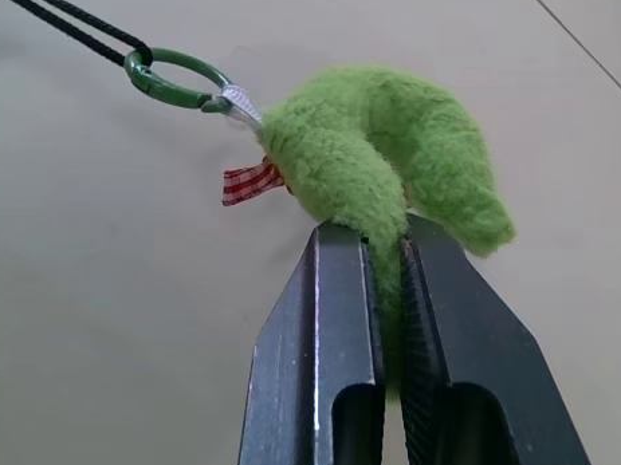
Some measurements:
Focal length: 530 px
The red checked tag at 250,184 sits 121 mm from the camera.
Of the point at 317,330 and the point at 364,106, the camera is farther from the point at 364,106.
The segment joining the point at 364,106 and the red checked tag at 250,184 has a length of 32 mm.
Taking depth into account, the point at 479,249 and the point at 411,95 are 35 mm apart.
